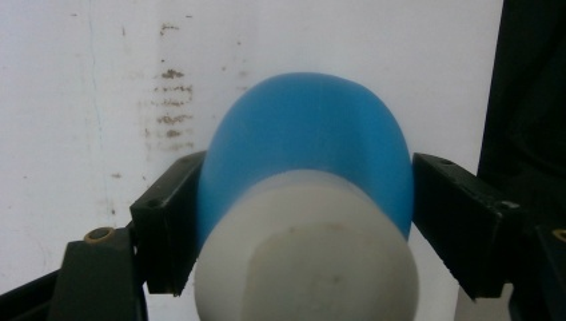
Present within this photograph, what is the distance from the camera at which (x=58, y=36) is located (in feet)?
0.721

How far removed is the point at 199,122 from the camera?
0.742ft

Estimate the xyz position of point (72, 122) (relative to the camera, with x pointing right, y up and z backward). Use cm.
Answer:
(-16.9, 3.1, -23.1)

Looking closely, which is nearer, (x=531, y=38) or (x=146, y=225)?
(x=146, y=225)

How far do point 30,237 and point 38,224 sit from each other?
15mm

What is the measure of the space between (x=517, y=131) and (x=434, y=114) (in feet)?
0.678

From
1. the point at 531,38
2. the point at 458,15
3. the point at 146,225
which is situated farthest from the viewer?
the point at 531,38

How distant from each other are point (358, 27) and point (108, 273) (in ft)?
0.698

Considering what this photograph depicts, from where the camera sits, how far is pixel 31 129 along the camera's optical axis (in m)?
0.234

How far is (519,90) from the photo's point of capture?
0.334 meters

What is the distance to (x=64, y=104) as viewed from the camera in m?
0.229

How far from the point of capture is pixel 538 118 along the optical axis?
0.329 m

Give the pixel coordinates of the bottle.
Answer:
(307, 134)

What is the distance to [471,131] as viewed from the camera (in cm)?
21.9

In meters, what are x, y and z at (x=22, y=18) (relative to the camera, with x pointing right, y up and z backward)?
(-0.198, 0.108, -0.219)

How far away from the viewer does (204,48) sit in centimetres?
21.6

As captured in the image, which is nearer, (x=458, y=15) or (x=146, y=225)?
(x=146, y=225)

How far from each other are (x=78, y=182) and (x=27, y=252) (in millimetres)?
84
